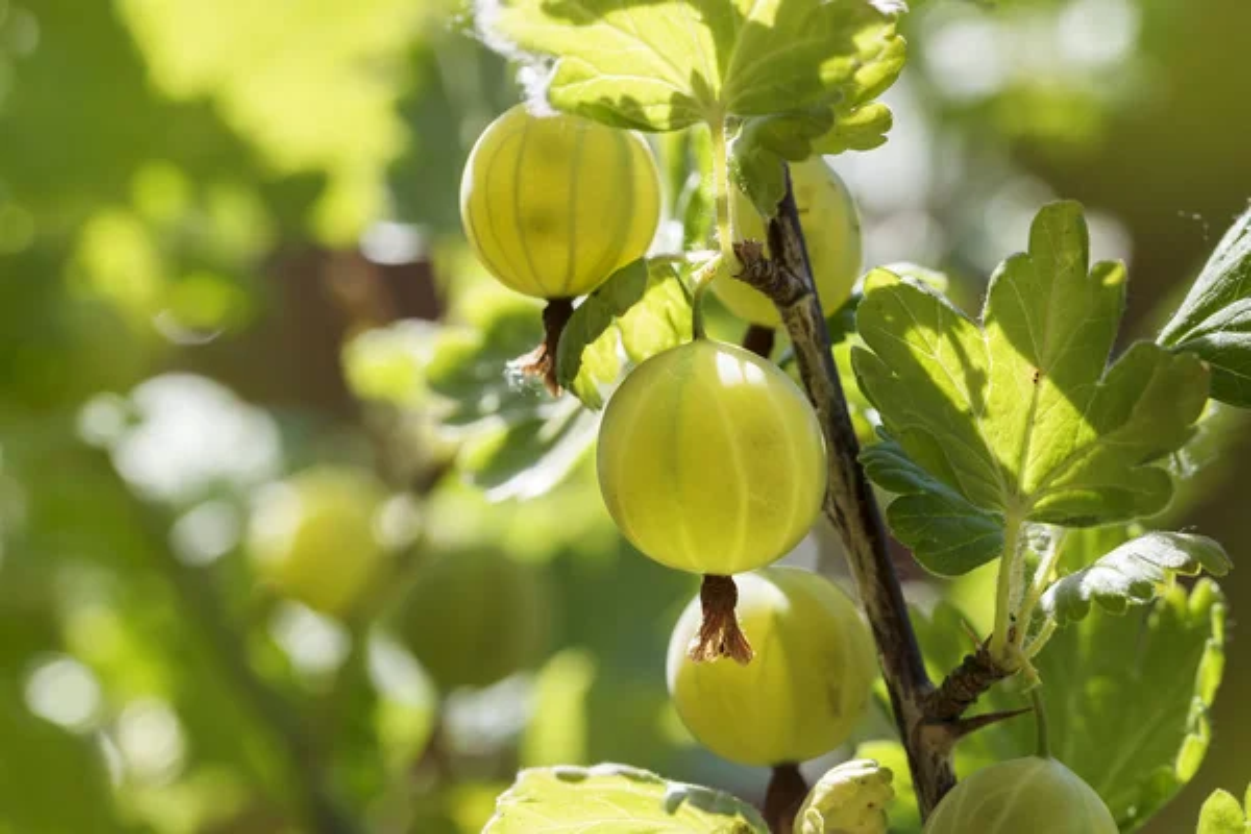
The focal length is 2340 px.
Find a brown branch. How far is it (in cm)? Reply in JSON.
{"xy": [853, 503], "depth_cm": 20.4}
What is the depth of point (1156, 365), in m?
0.18
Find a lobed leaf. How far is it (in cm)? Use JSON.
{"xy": [1020, 399], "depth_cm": 19.3}
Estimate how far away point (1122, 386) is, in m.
0.19
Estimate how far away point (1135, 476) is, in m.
0.19
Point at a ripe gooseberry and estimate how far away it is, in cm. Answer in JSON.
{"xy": [712, 459], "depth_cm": 18.3}
